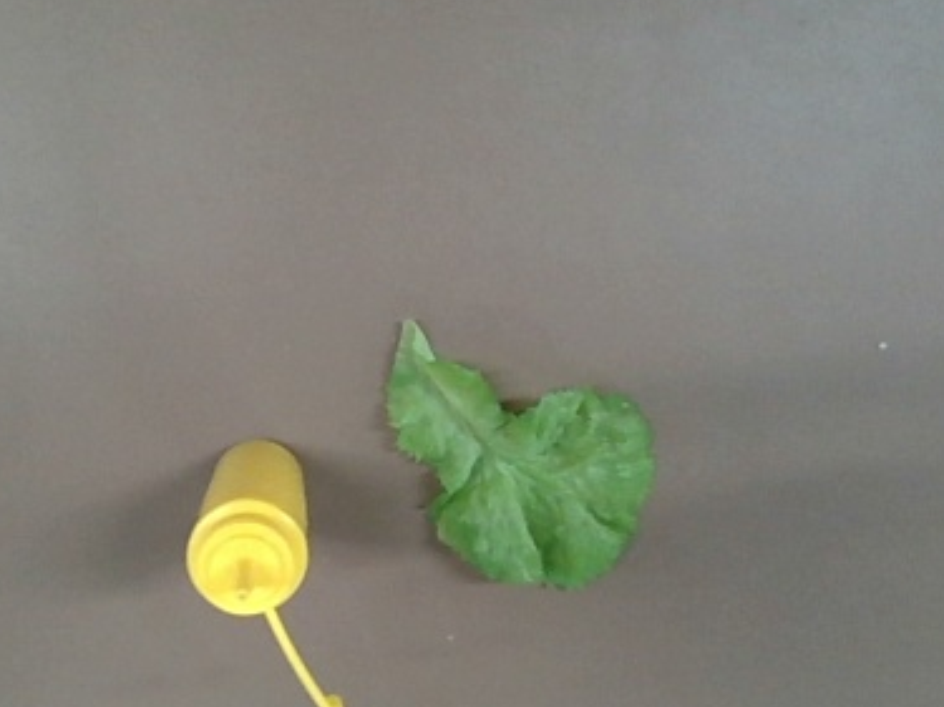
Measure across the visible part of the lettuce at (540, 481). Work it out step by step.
Real span: about 14.4 cm
Opposite edges: (393, 431), (640, 515)
Span in the image = sqrt((640 - 393)^2 + (515 - 431)^2) = 261 px
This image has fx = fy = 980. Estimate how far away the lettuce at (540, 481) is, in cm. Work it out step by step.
Distance = focal length * real span / span in the image = 980 * 14.4 / 261 = 54.1 cm
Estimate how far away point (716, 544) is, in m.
0.540
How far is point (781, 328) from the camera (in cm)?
52.1
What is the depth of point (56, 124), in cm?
48.9
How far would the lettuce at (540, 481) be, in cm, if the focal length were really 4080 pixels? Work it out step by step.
Distance = focal length * real span / span in the image = 4080 * 14.4 / 261 = 225.1 cm
